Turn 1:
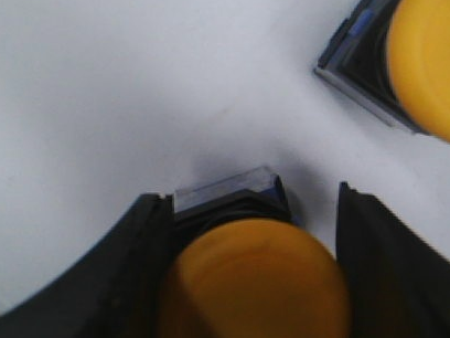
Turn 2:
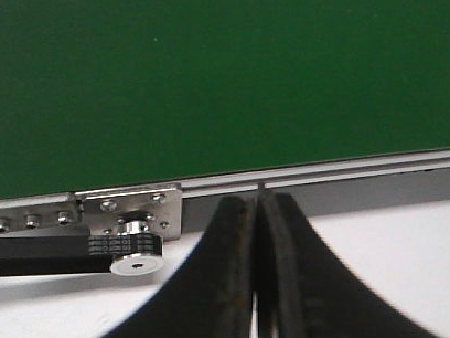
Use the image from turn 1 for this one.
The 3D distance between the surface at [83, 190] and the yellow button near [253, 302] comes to 9.2 cm.
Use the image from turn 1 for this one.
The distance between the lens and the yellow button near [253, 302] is 10.5 cm.
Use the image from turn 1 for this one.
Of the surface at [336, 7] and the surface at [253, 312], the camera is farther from the surface at [336, 7].
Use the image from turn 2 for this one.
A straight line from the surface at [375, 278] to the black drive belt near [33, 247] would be 19.5 cm long.
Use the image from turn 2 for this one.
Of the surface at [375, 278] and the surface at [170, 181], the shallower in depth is the surface at [170, 181].
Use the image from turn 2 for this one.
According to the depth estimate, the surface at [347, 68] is 32.1 cm from the camera.
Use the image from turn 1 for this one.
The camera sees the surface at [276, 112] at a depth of 17.6 cm.
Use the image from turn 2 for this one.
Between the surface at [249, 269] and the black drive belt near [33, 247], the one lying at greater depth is the black drive belt near [33, 247].
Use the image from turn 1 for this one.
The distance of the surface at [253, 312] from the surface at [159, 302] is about 1.9 cm.
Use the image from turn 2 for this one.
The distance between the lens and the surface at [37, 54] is 31.4 cm.
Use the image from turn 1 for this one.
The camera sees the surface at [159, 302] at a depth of 11.1 cm.
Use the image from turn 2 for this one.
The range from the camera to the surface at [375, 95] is 31.2 cm.
